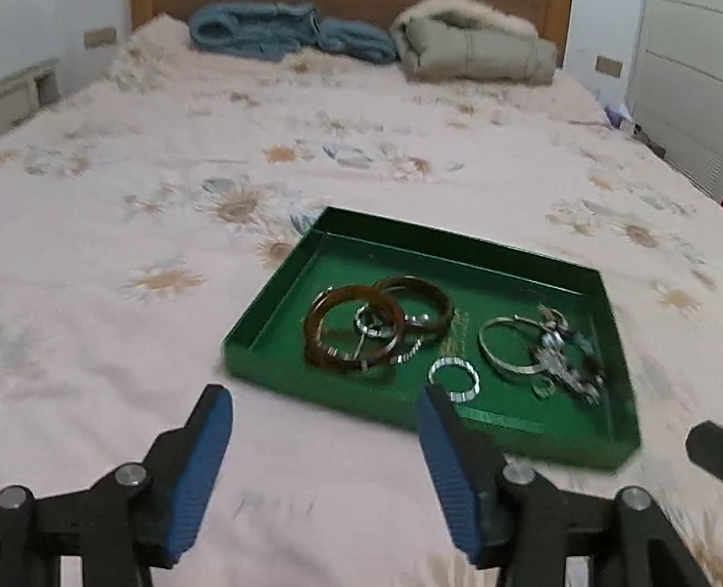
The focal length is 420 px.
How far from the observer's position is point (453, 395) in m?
0.30

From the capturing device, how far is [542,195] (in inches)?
23.54

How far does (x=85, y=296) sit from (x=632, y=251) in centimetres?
64.9

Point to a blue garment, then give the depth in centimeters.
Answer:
(276,31), 114.7 centimeters

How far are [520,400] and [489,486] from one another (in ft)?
0.80

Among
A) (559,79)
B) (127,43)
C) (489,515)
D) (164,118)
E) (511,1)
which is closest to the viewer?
(489,515)

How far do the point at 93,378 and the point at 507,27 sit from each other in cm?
147.9

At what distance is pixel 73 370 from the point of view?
10.72 inches

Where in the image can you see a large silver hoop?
(510, 361)

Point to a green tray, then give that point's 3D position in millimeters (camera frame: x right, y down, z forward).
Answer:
[276, 299], at (-71, 5, 348)

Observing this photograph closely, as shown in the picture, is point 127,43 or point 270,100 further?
point 127,43

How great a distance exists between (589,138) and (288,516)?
1.11 metres

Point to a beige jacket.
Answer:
[469,45]

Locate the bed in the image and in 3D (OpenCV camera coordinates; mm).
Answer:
(56, 299), at (-292, 8, 330)

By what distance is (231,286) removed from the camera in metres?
0.37

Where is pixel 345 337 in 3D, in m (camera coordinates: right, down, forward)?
(-0.013, 0.035, 0.335)

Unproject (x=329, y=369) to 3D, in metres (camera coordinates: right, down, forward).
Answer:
(-0.023, 0.055, 0.305)

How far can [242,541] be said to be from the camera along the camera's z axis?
201 mm

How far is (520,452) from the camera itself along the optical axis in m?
0.26

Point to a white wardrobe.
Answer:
(703, 24)

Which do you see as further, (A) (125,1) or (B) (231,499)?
(A) (125,1)

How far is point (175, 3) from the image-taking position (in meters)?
1.28

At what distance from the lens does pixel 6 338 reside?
28.3cm
